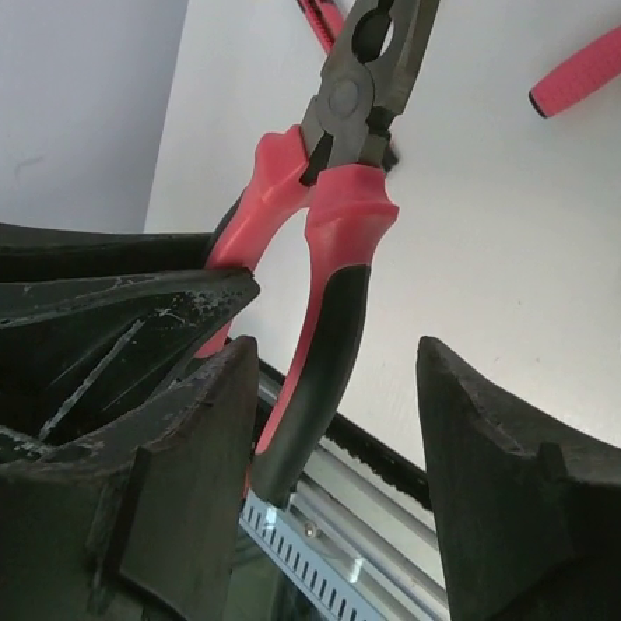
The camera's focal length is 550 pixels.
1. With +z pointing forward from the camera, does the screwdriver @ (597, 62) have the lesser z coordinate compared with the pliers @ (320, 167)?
No
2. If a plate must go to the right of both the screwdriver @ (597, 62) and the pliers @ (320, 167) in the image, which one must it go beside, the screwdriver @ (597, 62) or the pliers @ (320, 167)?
The screwdriver
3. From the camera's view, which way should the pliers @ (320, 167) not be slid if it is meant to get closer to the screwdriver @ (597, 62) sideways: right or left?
Left
